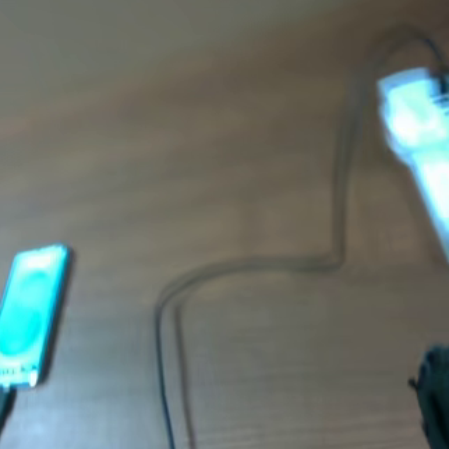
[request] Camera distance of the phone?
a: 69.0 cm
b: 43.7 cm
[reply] b
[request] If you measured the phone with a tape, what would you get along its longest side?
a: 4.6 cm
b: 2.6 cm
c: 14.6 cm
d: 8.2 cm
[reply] c
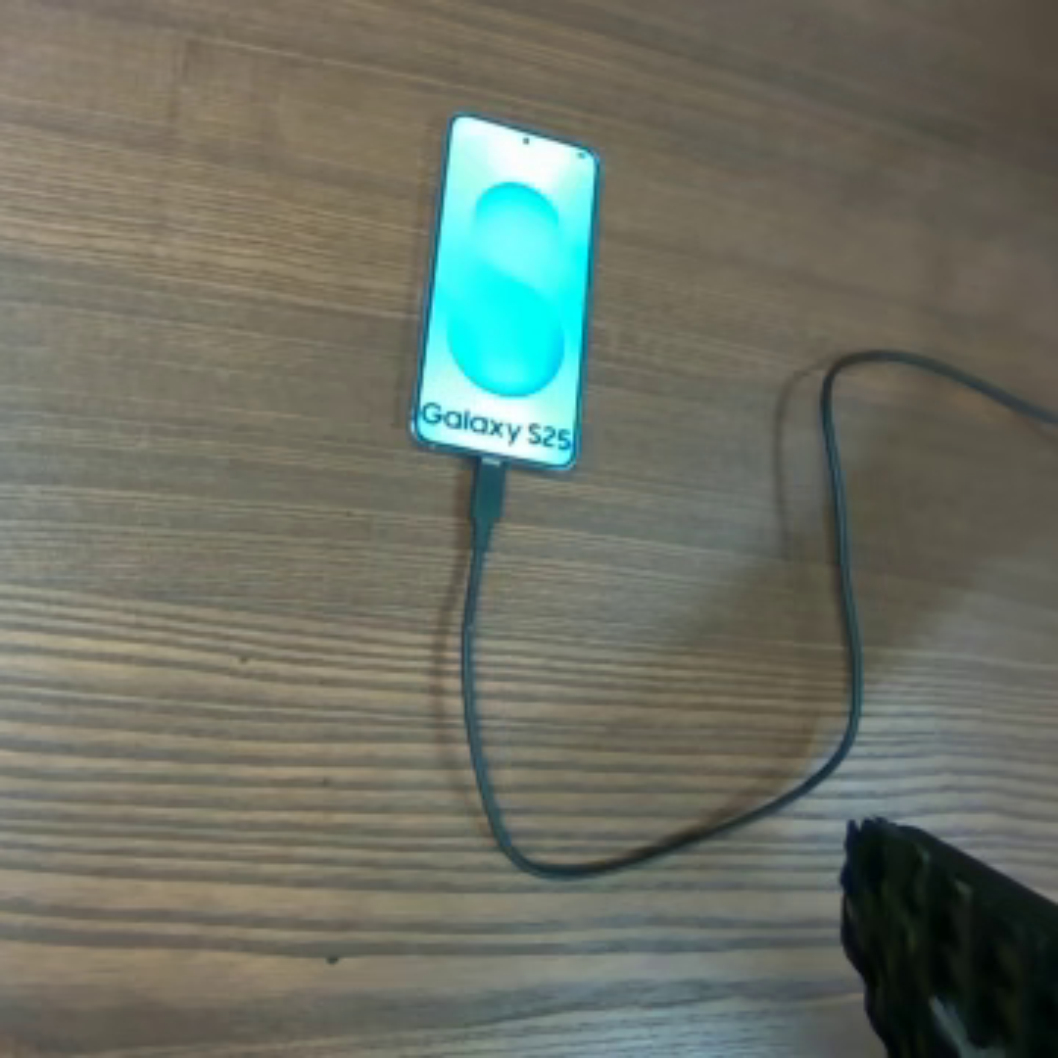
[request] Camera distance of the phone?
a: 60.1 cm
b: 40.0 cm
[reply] b
